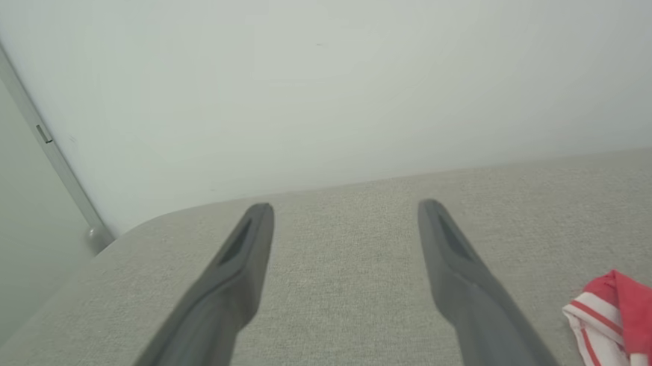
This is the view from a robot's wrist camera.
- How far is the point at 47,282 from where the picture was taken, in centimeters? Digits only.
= 71.6
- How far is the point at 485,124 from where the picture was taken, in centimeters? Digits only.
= 58.7
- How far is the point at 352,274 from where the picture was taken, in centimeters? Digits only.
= 30.5
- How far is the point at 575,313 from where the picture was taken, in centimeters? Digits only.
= 19.6
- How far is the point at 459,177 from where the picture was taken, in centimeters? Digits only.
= 41.9
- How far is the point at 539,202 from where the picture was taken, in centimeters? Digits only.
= 33.1
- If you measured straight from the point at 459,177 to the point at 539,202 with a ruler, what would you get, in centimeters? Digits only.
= 10.3
